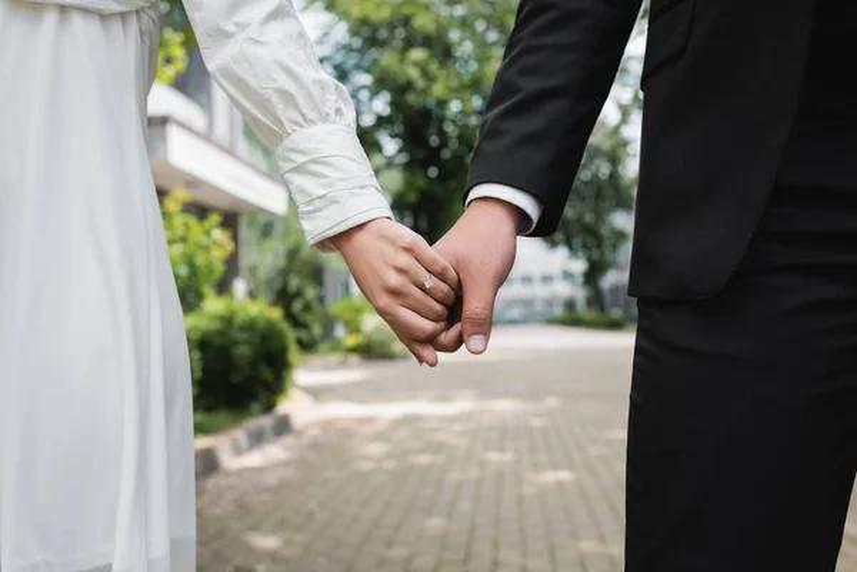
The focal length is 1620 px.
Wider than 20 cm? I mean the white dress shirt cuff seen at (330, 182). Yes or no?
no
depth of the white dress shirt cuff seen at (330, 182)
55.8 in
